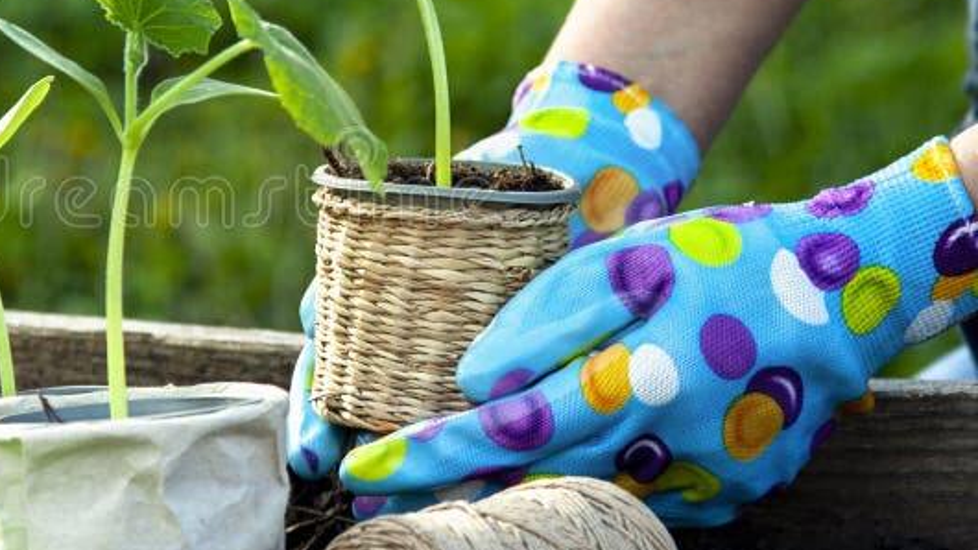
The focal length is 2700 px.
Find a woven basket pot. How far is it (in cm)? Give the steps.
Pixel: (417, 286)
Opposite edges: (314, 405), (539, 167)
Apparent span = √((539 - 314)² + (405 - 167)²) = 328 px
Real span ≈ 8.4 cm
Distance from the camera = focal length × real span / apparent span = 2700 × 8.4 / 328 = 69.1 cm
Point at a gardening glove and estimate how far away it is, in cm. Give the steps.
Pixel: (574, 144)
Opposite edges: (286, 432), (652, 96)
Apparent span = √((652 - 286)² + (432 - 96)²) = 497 px
Real span ≈ 14.9 cm
Distance from the camera = focal length × real span / apparent span = 2700 × 14.9 / 497 = 80.9 cm
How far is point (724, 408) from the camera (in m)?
0.709
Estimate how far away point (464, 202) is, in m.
0.680
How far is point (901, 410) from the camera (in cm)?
77.4
